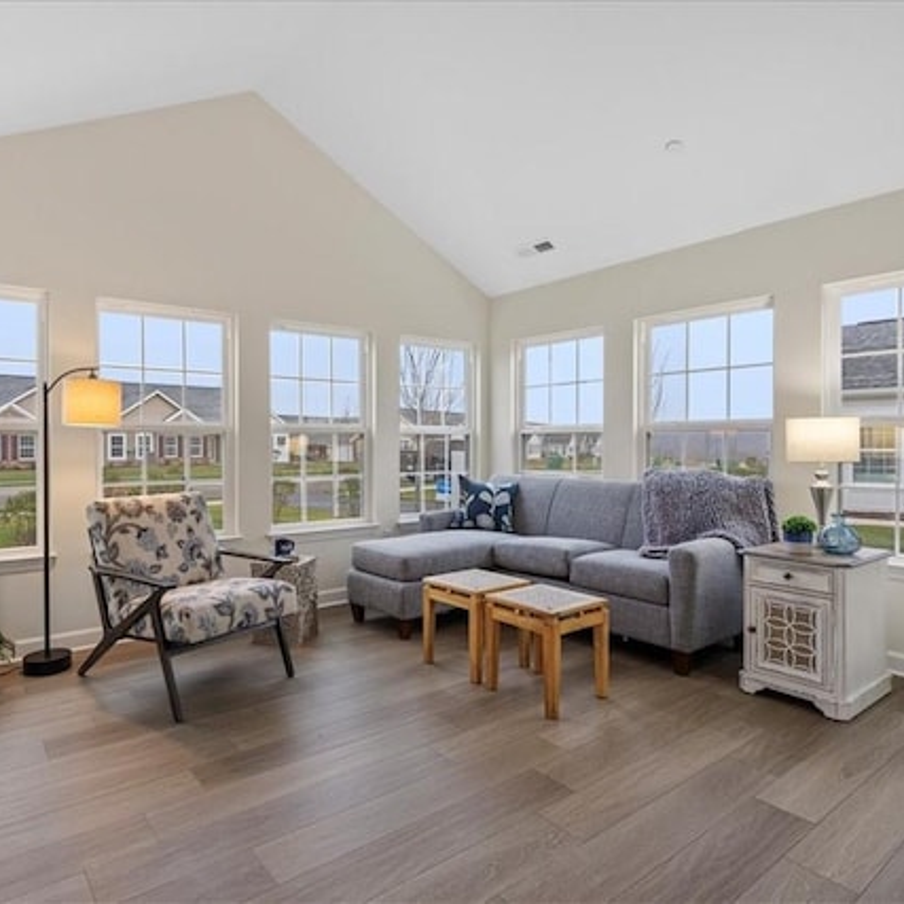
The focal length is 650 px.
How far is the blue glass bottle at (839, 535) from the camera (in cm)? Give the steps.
Edge pixels: (817, 541), (860, 541)
True size ≈ 19.9 cm
Apparent size = 860 − 817 = 43 px
Distance from the camera = focal length × true size / apparent size = 650 × 19.9 / 43 = 300.8 cm
